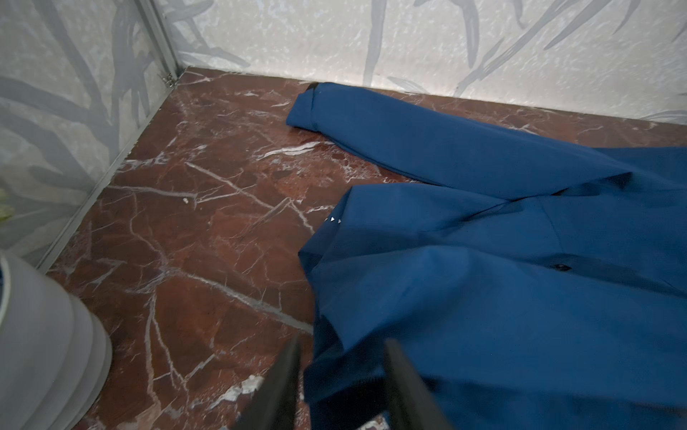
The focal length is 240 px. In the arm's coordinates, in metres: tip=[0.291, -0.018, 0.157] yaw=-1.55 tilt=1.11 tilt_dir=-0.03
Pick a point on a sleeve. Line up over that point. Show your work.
Sleeve: at (452, 151)
Where the gripper would land: (320, 384)
Offset right in the image ≈ 0.173 m
Offset up in the image ≈ 0.257 m
Image right, in the arm's axes = (cos(yaw), sin(yaw)) = (cos(-1.55), sin(-1.55)) = (0.021, -1.000)
Image up, in the arm's axes = (-sin(yaw), cos(yaw)) = (1.000, 0.021)
Move = offset right × image right + offset up × image up = 0.173 × (0.021, -1.000) + 0.257 × (1.000, 0.021) = (0.261, -0.168) m
Target = tip + move = (0.291, -0.018) + (0.261, -0.168) = (0.552, -0.186) m
Length of the move = √(0.261² + (-0.168)²) = 0.310 m
Already lined up (within 0.02 m)? 0.310 ≥ 0.02, so no
